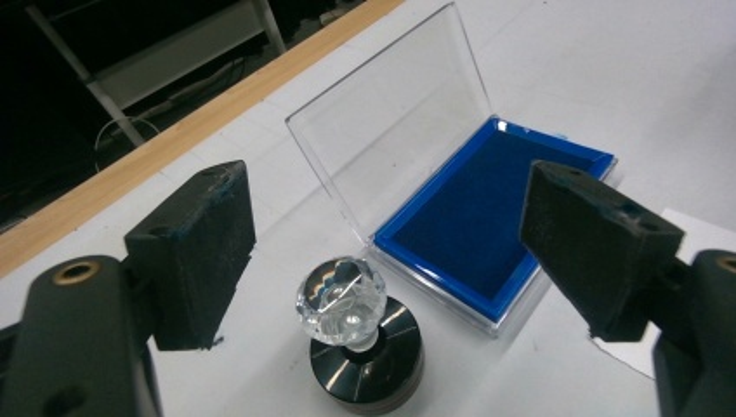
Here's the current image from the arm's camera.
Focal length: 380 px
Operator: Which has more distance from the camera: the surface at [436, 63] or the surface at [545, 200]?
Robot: The surface at [436, 63]
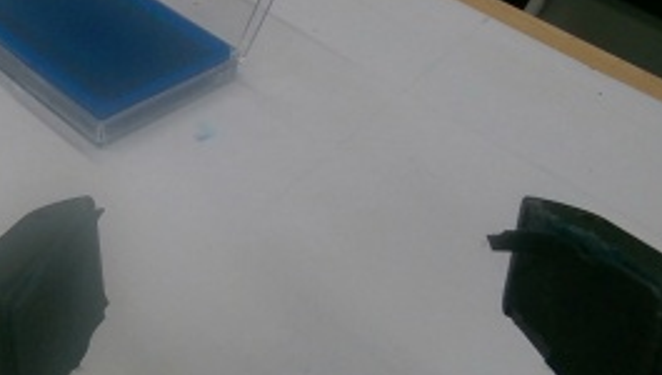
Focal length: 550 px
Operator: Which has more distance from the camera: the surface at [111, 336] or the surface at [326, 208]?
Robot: The surface at [326, 208]
